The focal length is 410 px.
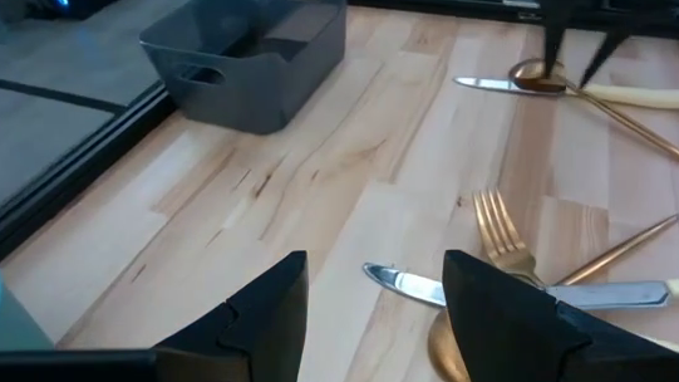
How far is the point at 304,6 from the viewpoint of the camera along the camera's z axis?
467mm

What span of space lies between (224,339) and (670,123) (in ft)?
1.396

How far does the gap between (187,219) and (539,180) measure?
0.274m

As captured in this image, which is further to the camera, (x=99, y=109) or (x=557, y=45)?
(x=99, y=109)

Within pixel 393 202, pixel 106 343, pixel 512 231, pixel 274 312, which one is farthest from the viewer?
pixel 393 202

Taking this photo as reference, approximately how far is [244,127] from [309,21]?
0.177 metres

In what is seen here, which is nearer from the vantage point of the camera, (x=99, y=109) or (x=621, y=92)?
(x=621, y=92)

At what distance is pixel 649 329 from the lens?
0.750 feet

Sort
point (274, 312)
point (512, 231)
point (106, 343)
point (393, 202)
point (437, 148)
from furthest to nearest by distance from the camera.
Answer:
point (437, 148) > point (393, 202) > point (512, 231) > point (106, 343) > point (274, 312)

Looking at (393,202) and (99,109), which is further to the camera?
(99,109)

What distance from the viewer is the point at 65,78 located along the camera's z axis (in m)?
2.172

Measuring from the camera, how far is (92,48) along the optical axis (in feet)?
7.824

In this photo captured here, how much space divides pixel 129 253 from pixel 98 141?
131 millimetres

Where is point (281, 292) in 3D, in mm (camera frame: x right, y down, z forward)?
(-11, 20, 79)

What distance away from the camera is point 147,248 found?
297 mm

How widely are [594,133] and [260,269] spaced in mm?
299

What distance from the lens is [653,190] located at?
0.299m

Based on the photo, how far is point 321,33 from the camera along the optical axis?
391 mm

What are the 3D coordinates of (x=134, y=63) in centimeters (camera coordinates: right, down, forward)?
(-112.0, -69.7, 222.2)

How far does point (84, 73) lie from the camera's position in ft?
7.180

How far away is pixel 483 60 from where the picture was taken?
0.441m

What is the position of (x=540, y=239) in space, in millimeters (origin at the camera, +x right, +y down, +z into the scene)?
(138, 33, 277)

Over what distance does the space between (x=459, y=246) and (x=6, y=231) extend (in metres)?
0.332
